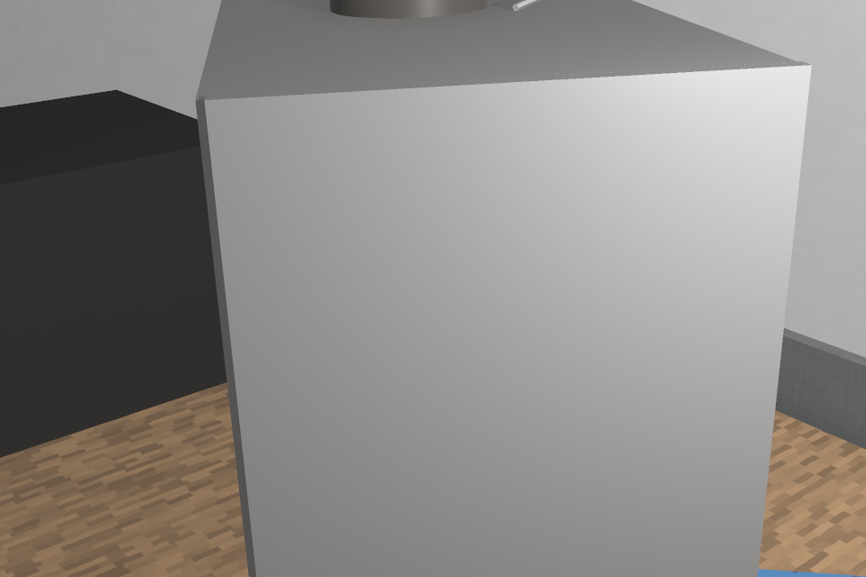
### Along the viewing direction, how far away is the spot at <650, 550>? Round it. Answer in a sentence.
It's roughly 49cm from the lens.

### Depth to the spot at <800, 517>, please. Round it. Tell me briefly.
About 111cm from the camera.

### So how far away from us is the spot at <786, 202> in this picture? Round it. Tell me briefly.
Depth: 43cm.

### I want to know how far the spot at <818, 574> is from the spot at <786, 202>. Round it. Answer in a sentence.
My estimate is 63cm.

### What is the true 3D distance from the spot at <650, 550> to the spot at <377, 260>? Round it. Tell me briefly.
Estimated: 19cm.

### how far is the spot at <156, 291> from the spot at <67, 241> in real life
Round it. Tell me briefly.
About 18cm.

### Let me know the depth of the spot at <377, 260>. Round it. Answer in a sentence.
I'd say 42cm.

### nearer the camera? the spot at <156, 291> or the spot at <818, 574>
Tell me briefly.
the spot at <818, 574>

